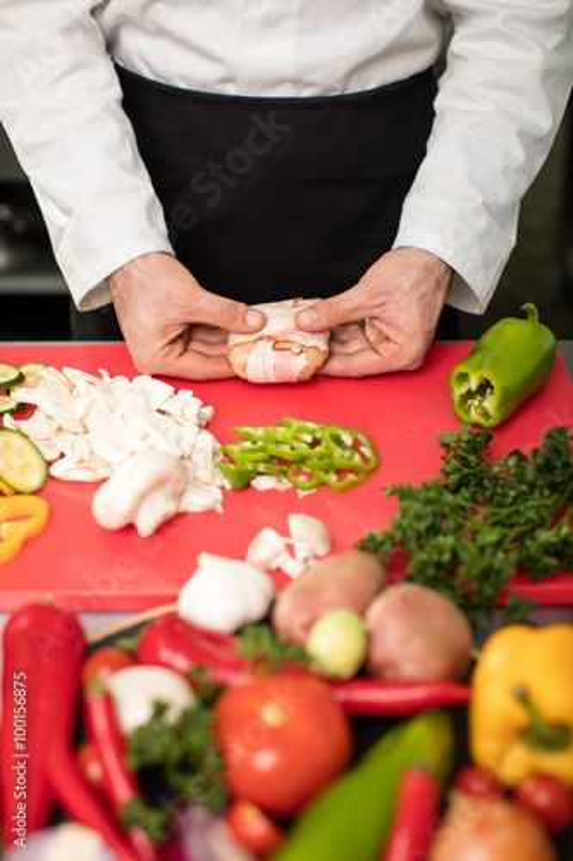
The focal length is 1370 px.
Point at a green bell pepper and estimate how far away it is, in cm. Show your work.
Location: (503, 369)
Edge pixels: (460, 419), (542, 324)
Span in the image = √((542 − 460)² + (419 − 324)²) = 125 px
True span ≈ 10.8 cm
Depth = focal length × true span ÷ span in the image = 1370 × 10.8 ÷ 125 = 118.4 cm
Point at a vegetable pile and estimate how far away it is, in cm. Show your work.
Location: (300, 455)
Edge pixels: (224, 453), (377, 455)
Span in the image = √((377 − 224)² + (455 − 453)²) = 153 px
True span ≈ 12.4 cm
Depth = focal length × true span ÷ span in the image = 1370 × 12.4 ÷ 153 = 111.0 cm
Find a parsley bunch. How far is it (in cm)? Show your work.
Location: (484, 520)
Edge pixels: (384, 562), (572, 474)
Span in the image = √((572 − 384)² + (562 − 474)²) = 208 px
True span ≈ 15.1 cm
Depth = focal length × true span ÷ span in the image = 1370 × 15.1 ÷ 208 = 99.5 cm
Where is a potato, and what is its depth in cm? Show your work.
Location: (327, 591)
Edge pixels: (272, 624), (379, 562)
Span in the image = √((379 − 272)² + (624 − 562)²) = 124 px
True span ≈ 8.1 cm
Depth = focal length × true span ÷ span in the image = 1370 × 8.1 ÷ 124 = 89.5 cm
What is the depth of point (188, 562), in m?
1.015
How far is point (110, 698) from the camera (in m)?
0.803
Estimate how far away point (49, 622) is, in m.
0.873
